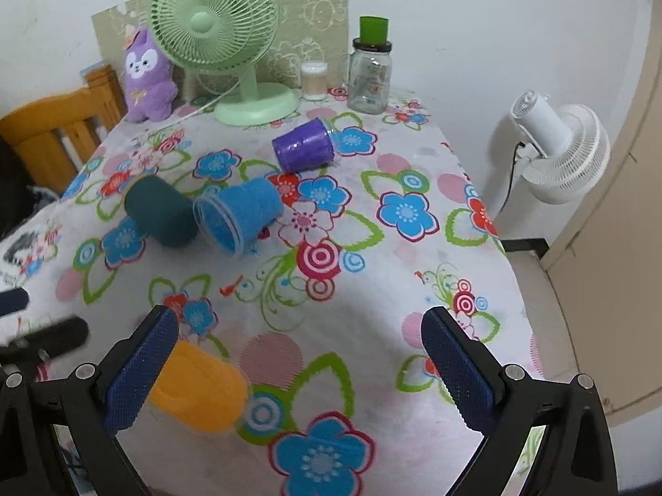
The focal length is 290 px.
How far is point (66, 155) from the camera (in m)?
0.725
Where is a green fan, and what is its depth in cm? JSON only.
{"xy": [225, 41], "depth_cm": 36.6}
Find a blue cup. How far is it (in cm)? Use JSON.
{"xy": [240, 210], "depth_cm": 29.2}
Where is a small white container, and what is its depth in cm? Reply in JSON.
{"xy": [315, 81], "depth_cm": 54.7}
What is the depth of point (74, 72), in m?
0.541
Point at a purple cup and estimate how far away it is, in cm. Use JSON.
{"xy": [304, 146], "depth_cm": 37.9}
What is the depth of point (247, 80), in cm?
51.4
